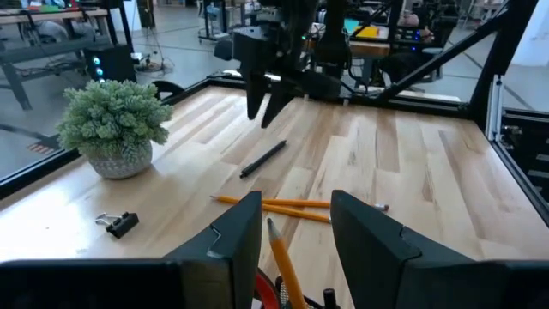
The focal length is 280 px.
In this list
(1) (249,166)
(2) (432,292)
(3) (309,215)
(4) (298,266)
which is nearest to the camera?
(2) (432,292)

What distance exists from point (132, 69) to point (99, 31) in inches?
29.19

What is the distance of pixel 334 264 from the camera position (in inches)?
12.20

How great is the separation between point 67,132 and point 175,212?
0.586 feet

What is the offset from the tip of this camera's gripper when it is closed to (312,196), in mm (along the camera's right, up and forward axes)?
(44, -40, 302)

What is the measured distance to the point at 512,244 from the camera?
341 millimetres

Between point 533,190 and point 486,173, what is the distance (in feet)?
0.211

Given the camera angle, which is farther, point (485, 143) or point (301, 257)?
point (485, 143)

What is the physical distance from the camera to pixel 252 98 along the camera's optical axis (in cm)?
39.5

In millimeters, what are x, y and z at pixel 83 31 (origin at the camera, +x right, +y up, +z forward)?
(-2428, 1580, 3463)

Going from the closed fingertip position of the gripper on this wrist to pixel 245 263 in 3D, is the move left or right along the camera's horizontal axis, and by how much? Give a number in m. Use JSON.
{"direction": "left", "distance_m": 0.018}

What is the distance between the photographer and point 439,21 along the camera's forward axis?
1.422 metres

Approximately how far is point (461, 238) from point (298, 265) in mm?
214

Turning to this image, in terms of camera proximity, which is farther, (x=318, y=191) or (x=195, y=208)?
(x=318, y=191)

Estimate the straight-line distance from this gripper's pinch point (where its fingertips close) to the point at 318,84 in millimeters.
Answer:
282

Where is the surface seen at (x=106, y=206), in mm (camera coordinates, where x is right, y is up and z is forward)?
(-234, -69, 381)

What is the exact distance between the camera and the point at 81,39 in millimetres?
3293

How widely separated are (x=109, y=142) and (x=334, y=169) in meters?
0.346

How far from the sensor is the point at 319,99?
772 mm

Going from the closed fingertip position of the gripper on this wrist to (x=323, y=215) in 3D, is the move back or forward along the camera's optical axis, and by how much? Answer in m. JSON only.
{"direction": "forward", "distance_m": 0.270}

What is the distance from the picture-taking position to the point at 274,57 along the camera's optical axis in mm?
349

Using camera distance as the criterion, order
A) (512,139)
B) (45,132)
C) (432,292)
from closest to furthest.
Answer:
(432,292) → (512,139) → (45,132)

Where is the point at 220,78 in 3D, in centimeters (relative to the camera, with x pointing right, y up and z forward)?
(-17.6, 24.5, 86.9)

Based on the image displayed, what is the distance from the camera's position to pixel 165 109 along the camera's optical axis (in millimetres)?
425

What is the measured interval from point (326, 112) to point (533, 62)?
17.544ft

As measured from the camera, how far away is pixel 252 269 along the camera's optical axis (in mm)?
86

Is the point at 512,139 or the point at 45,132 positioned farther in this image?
the point at 45,132
